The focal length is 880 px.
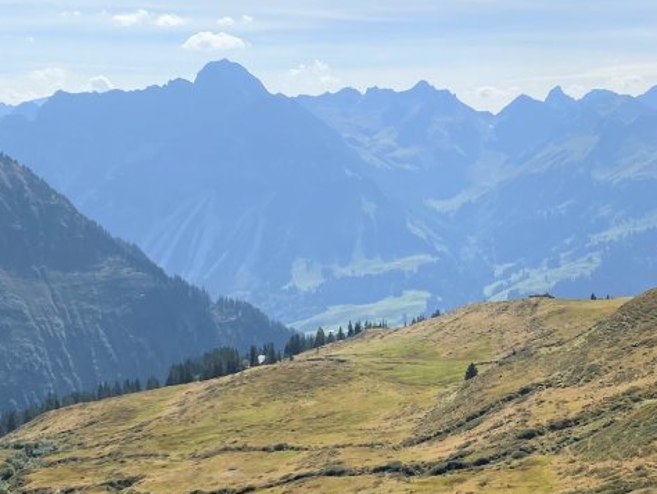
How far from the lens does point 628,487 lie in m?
53.9

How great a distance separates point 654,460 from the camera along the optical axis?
2371 inches

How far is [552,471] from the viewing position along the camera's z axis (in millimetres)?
72109

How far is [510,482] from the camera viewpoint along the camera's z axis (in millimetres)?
72340

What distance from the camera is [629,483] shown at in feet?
180
